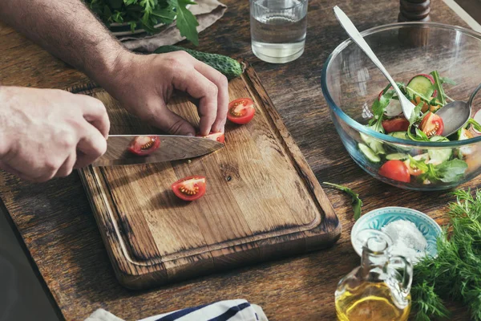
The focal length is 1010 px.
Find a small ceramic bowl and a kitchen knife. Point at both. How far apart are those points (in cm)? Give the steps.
Small ceramic bowl: at (396, 215), depth ≈ 120.5 cm
Kitchen knife: at (158, 154), depth ≈ 127.6 cm
Offset across the image ≈ 29.8 cm
Depth offset = 127.6 - 120.5 = 7.1 cm
Total distance = sqrt(offset across the image^2 + depth offset^2) = sqrt(29.8^2 + 7.1^2) = 30.6 cm
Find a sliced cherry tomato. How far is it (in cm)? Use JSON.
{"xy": [189, 188], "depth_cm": 123.4}
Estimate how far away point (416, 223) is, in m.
1.194
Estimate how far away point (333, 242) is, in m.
1.207
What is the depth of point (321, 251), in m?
1.206
